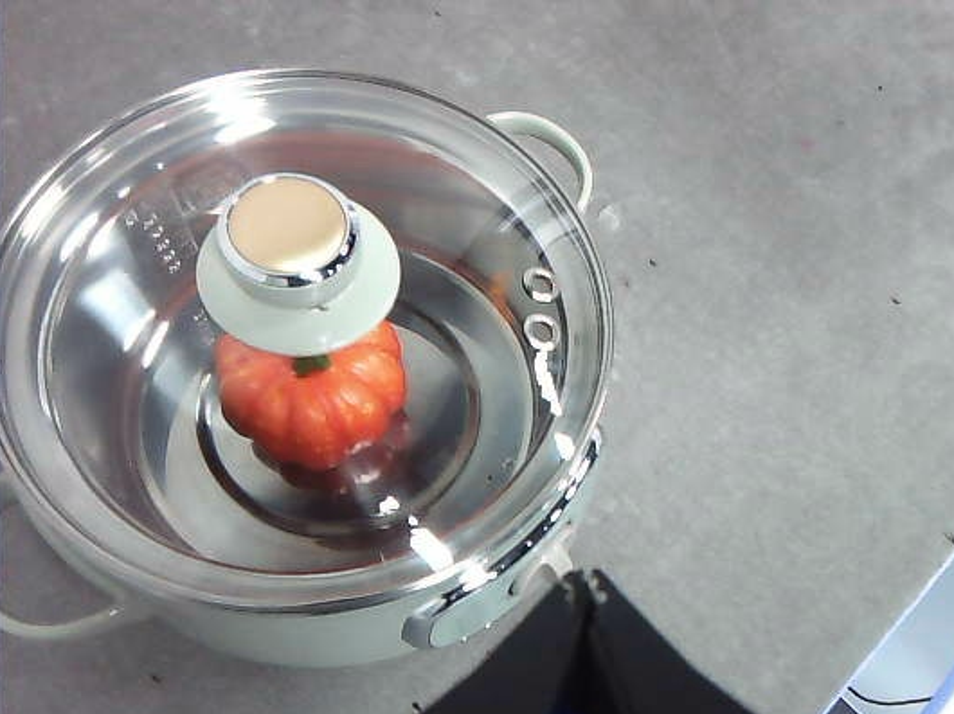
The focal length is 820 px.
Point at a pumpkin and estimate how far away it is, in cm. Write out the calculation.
Position in the image: (308, 409)
Endpoints: (222, 407), (405, 391)
Size in pixels = sqrt((405 - 222)^2 + (407 - 391)^2) = 184 px
True size: about 7.7 cm
Depth = focal length * true size / size in pixels = 820 * 7.7 / 184 = 34.3 cm
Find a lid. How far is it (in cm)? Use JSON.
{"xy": [368, 180], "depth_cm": 37.9}
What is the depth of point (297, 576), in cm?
29.5
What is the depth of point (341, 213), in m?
0.285
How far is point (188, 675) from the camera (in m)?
0.401
